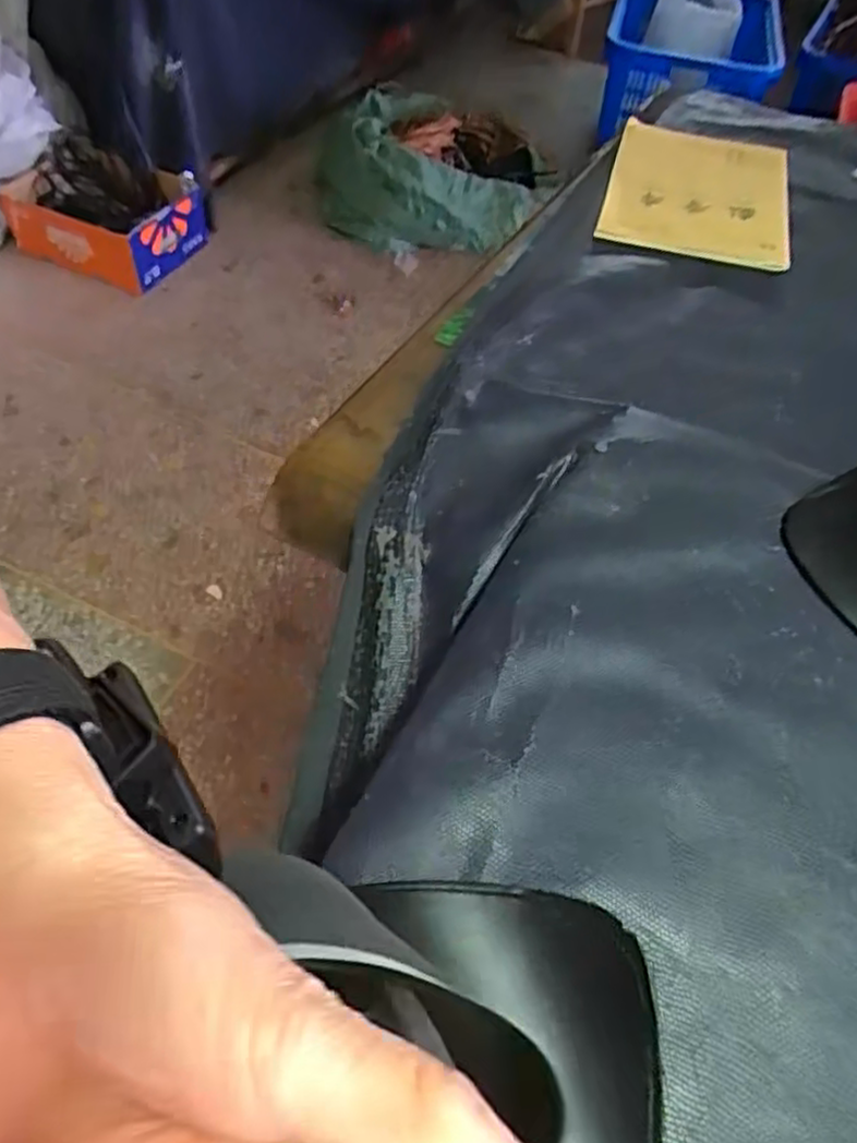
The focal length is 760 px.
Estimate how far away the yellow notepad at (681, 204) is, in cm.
63.9
